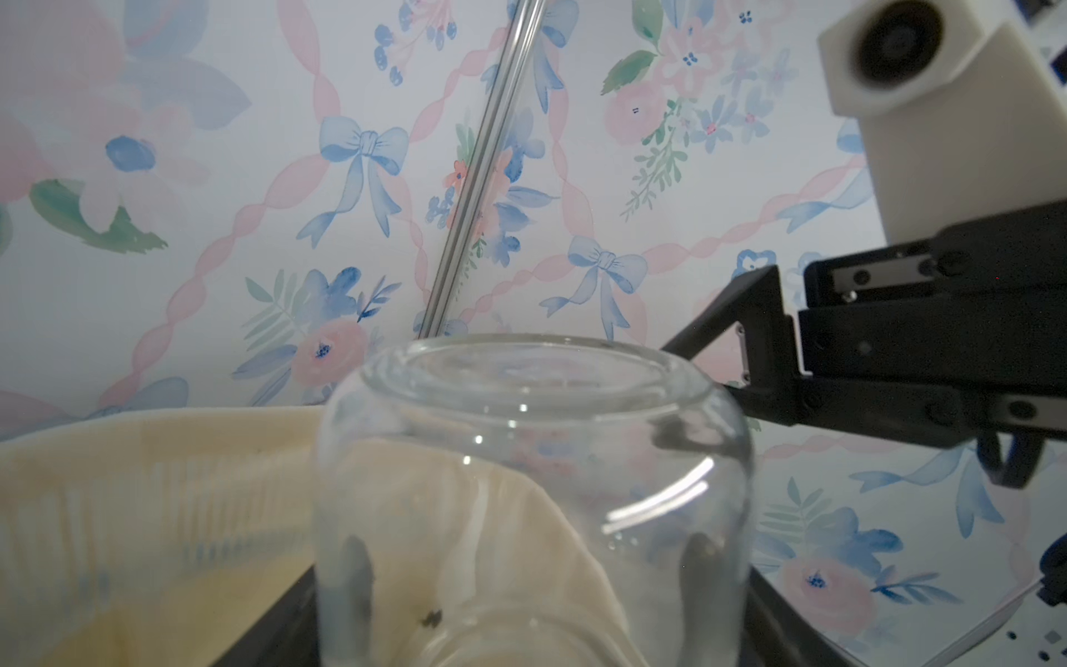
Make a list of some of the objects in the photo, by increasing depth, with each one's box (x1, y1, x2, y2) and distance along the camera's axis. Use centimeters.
1. cream plastic basket: [0, 407, 321, 667], 17.3 cm
2. metal pole: [418, 0, 546, 339], 60.4 cm

